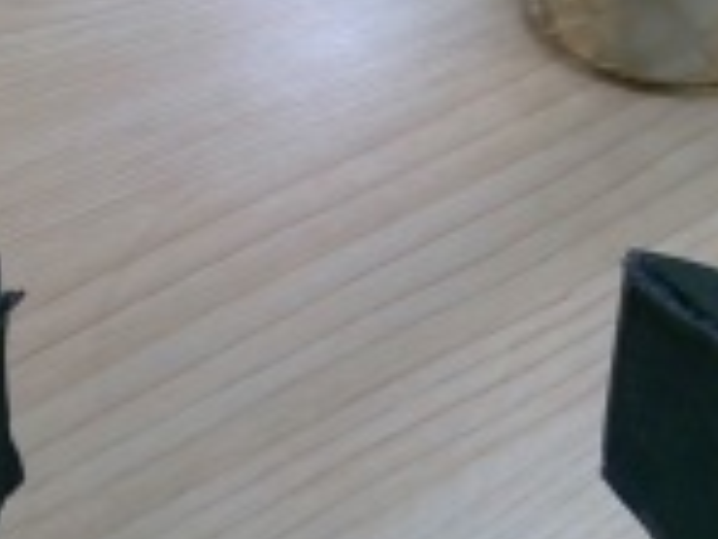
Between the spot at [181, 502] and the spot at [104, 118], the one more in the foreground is the spot at [181, 502].
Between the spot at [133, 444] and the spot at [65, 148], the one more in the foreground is the spot at [133, 444].
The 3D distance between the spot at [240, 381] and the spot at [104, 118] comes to 8 cm.
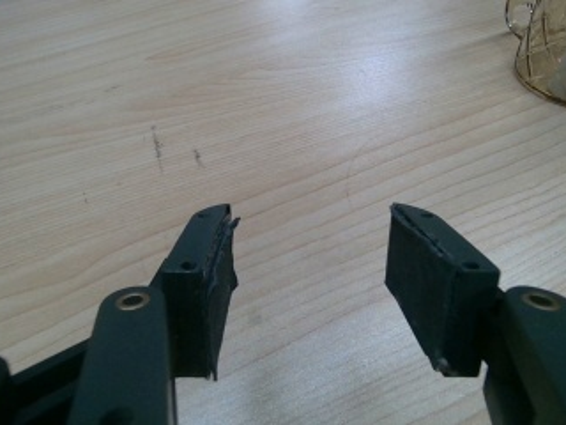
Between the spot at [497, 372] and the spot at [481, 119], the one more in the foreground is the spot at [497, 372].
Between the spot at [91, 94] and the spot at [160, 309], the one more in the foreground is the spot at [160, 309].
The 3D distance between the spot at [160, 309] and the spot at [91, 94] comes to 24 cm.
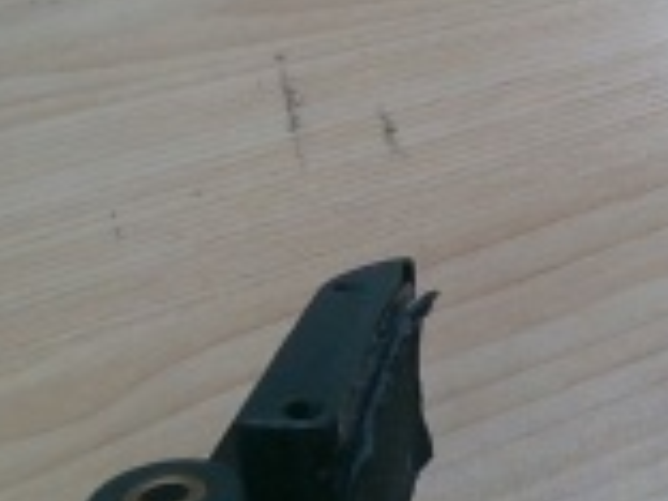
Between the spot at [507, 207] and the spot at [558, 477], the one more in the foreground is the spot at [558, 477].
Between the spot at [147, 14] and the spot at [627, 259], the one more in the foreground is the spot at [627, 259].
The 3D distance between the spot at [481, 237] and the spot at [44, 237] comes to 10 cm.
